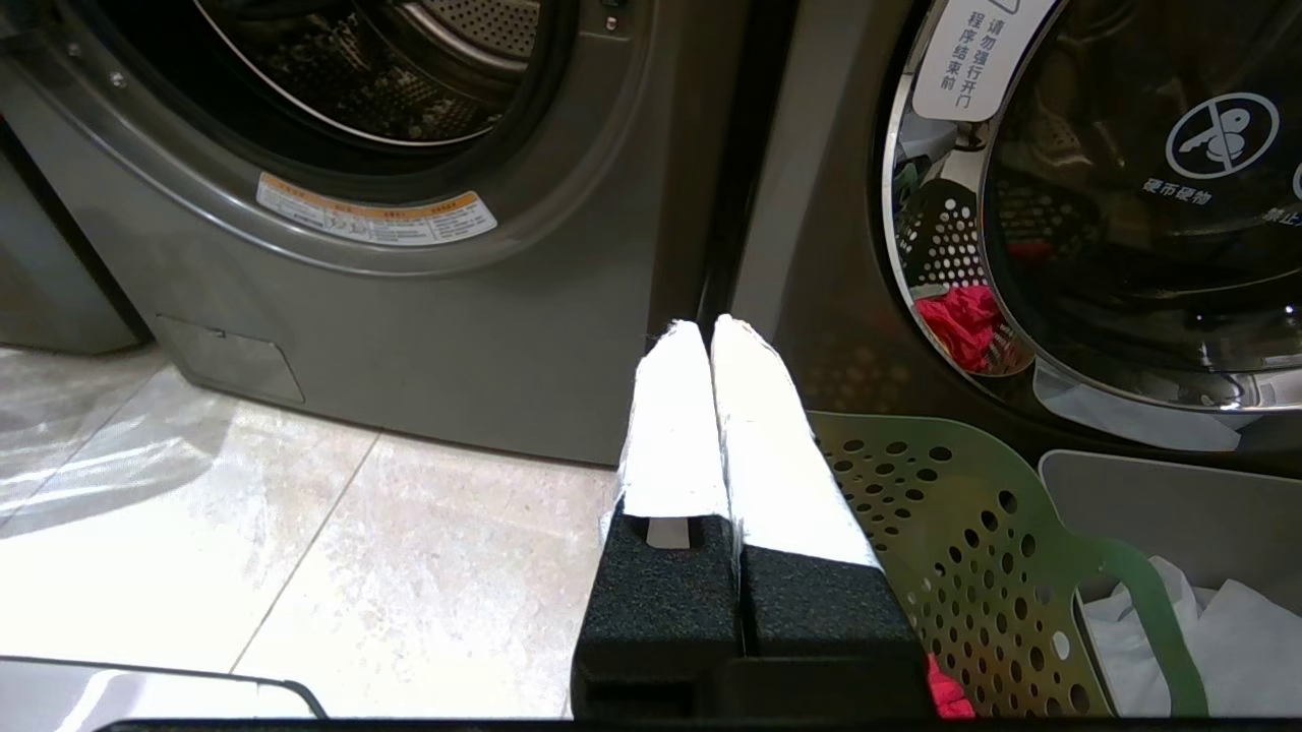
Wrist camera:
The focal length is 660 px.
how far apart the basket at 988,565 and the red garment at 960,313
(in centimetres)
22.4 cm.
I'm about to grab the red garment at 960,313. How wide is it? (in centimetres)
4.9 cm.
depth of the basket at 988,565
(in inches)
22.1 in.
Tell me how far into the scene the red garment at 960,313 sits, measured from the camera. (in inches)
20.1 in.
